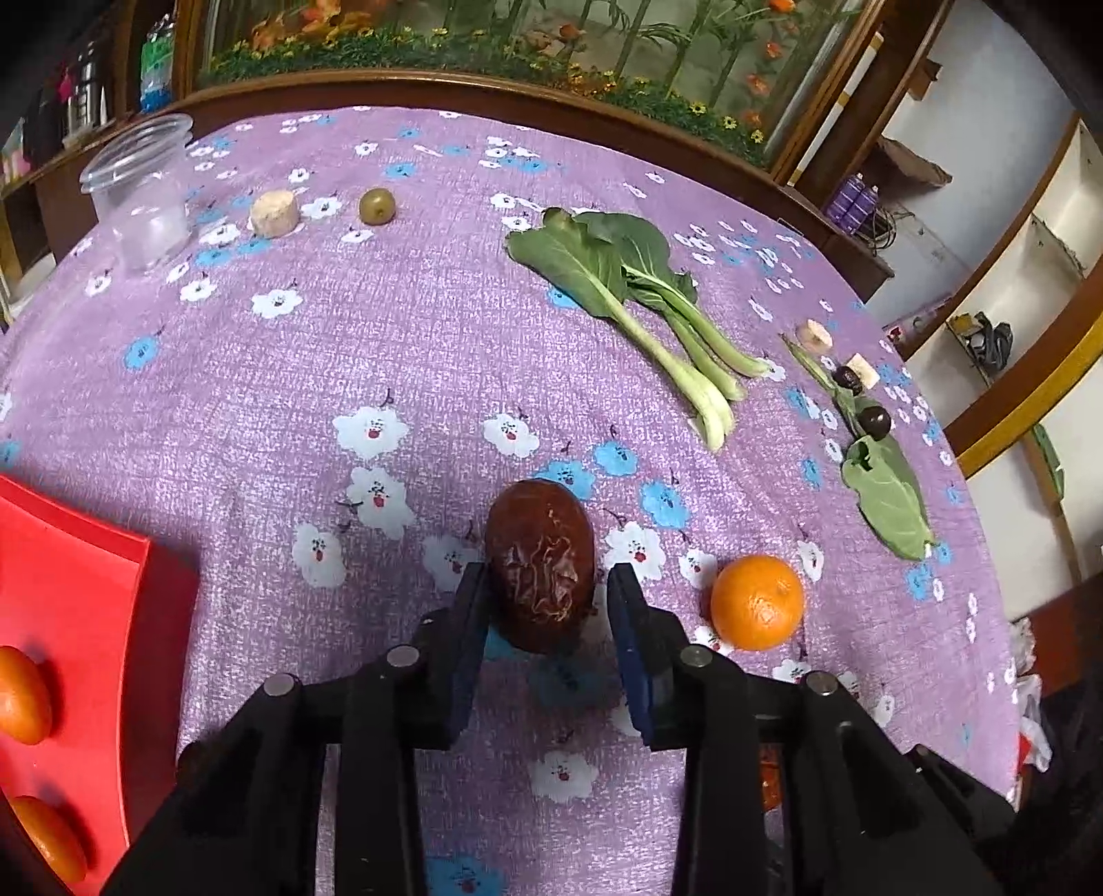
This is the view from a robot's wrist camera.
Across, is the upright date at (542, 562) bigger than 2 in?
[A] Yes
[B] No
Answer: [B]
Let me know the length of the upright date at (542, 562).
[A] 2 in
[B] 4 in
Answer: [A]
